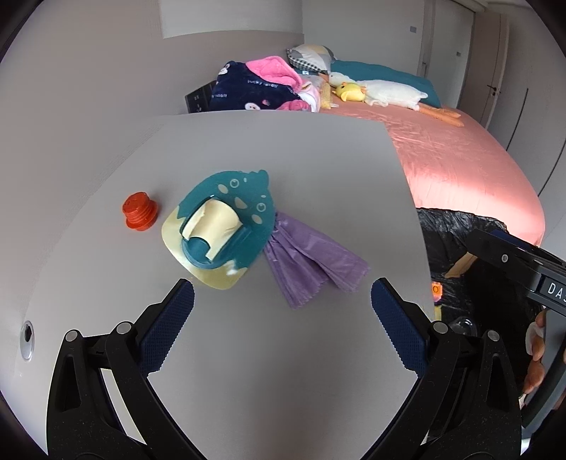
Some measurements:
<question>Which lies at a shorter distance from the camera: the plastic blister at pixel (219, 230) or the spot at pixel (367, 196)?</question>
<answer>plastic blister at pixel (219, 230)</answer>
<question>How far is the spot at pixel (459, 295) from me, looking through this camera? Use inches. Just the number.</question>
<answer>16.3</answer>
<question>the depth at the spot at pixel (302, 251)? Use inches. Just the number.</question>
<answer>6.6</answer>
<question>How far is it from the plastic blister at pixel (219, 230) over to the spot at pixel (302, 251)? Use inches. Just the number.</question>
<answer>2.6</answer>
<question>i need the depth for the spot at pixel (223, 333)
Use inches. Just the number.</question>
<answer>5.8</answer>
